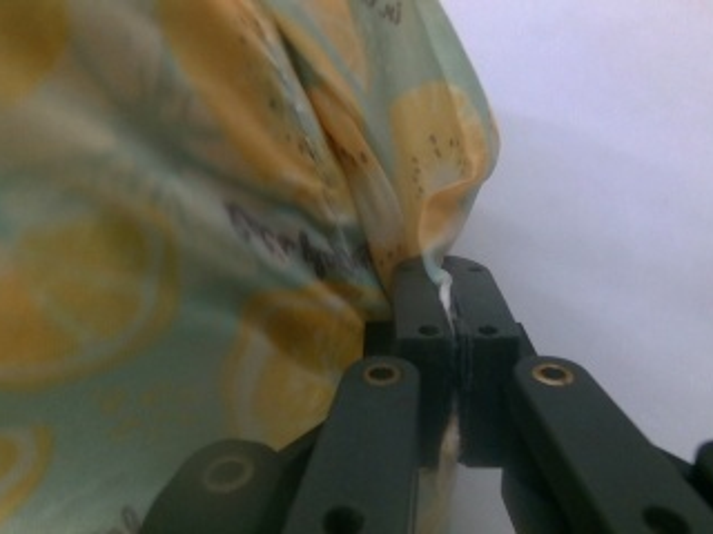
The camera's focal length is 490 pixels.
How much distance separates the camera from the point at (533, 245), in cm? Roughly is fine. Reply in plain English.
The point at (533, 245) lies at roughly 20 cm from the camera.
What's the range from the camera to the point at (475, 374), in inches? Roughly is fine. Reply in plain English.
Seen from the camera, the point at (475, 374) lies at a depth of 3 in.
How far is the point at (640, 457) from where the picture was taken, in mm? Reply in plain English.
The distance from the camera to the point at (640, 457) is 53 mm.
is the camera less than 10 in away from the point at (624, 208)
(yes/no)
Yes
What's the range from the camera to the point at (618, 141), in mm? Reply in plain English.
The camera is separated from the point at (618, 141) by 227 mm.
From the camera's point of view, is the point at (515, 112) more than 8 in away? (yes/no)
Yes
